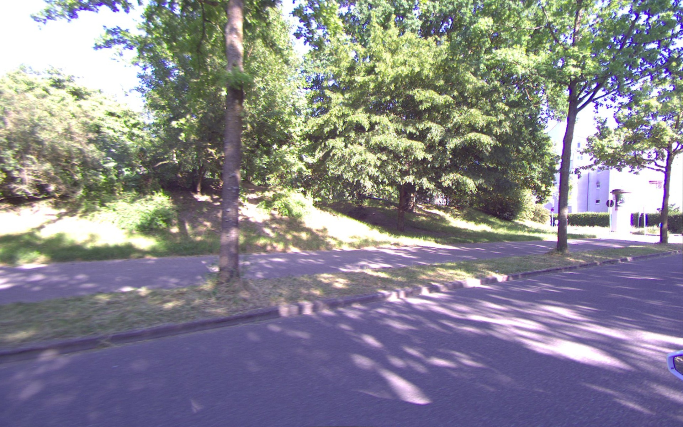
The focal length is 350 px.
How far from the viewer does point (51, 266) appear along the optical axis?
7729mm

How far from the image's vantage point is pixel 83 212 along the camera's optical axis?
10908 millimetres

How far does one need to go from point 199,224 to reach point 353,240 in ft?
18.4

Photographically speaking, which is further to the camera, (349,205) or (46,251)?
(349,205)

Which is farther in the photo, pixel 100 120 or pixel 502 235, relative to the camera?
pixel 502 235

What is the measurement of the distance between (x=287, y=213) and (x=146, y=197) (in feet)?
16.3

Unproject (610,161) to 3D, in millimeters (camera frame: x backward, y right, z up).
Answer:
(-25318, 19252, 3815)

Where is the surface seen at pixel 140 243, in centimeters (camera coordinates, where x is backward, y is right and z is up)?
(-1008, -587, -75)

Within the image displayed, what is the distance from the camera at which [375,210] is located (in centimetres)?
2418

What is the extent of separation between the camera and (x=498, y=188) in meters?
15.7

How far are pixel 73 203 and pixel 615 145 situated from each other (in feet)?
83.0

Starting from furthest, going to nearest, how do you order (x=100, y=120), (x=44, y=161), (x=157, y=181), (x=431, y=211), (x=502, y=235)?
(x=431, y=211), (x=502, y=235), (x=100, y=120), (x=157, y=181), (x=44, y=161)

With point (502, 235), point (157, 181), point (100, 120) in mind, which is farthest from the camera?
point (502, 235)

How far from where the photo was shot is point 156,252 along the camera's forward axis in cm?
968

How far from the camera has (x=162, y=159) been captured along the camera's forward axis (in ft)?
42.6

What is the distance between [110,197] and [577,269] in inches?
584

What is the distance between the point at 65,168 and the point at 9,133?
2.60m

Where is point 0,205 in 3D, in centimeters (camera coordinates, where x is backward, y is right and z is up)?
(-1084, -1063, 32)

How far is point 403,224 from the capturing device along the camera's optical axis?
20773 mm

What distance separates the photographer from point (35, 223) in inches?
395

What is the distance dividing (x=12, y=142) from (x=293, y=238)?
8.16m

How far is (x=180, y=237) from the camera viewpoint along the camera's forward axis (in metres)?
11.0

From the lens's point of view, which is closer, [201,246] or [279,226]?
[201,246]
